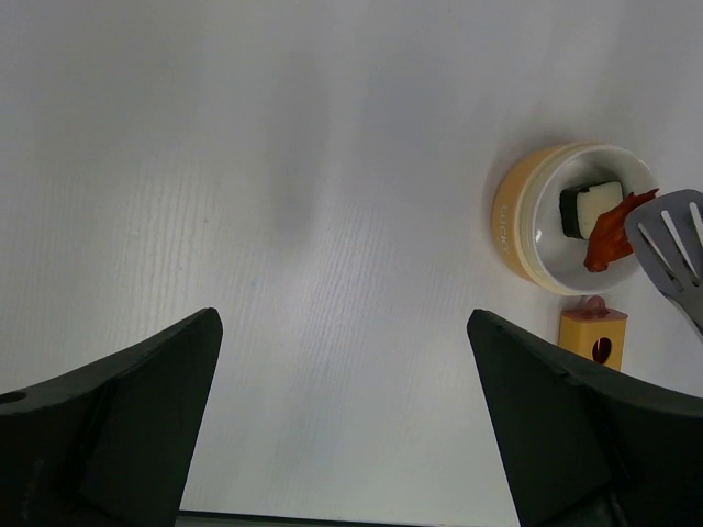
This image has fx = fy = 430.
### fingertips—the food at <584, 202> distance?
26.0 centimeters.

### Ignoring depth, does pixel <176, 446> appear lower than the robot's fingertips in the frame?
Yes.

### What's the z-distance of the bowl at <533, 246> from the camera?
30.7 centimeters.

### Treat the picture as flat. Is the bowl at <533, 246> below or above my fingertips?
Above.

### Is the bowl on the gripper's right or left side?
Right.

